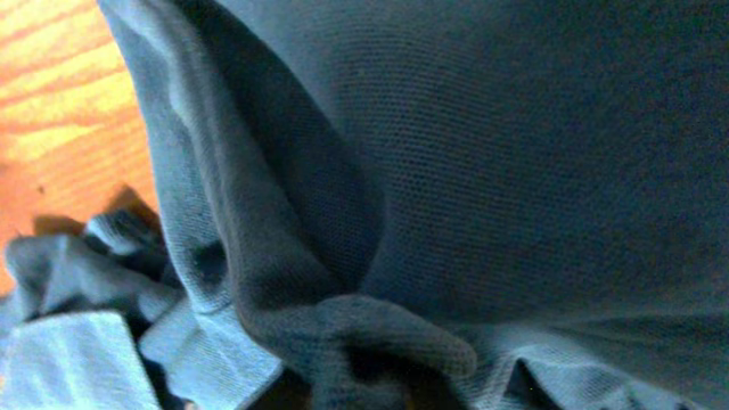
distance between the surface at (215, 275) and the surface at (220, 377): 4.0 cm
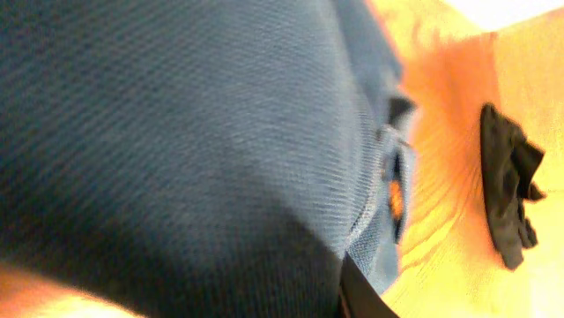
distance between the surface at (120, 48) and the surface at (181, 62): 1.7 cm
